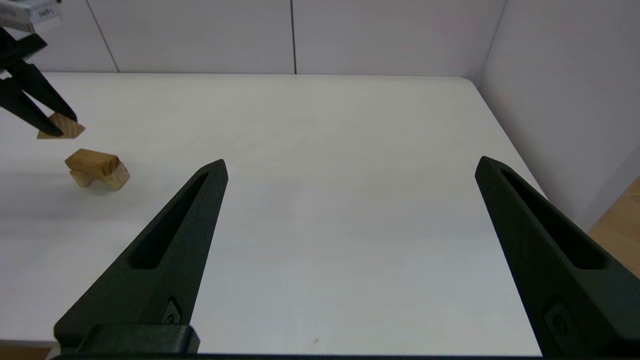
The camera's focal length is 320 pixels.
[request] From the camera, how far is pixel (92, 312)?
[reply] Approximately 6.5cm.
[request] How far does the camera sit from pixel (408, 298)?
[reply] Its depth is about 31.7cm.
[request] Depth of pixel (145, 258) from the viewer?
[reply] The camera is 8.2cm from pixel (145, 258).
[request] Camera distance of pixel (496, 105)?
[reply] Estimated at 60.3cm.
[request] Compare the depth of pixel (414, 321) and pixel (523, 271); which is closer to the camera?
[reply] Pixel (523, 271), I think.
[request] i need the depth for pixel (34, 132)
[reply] Approximately 54.3cm.
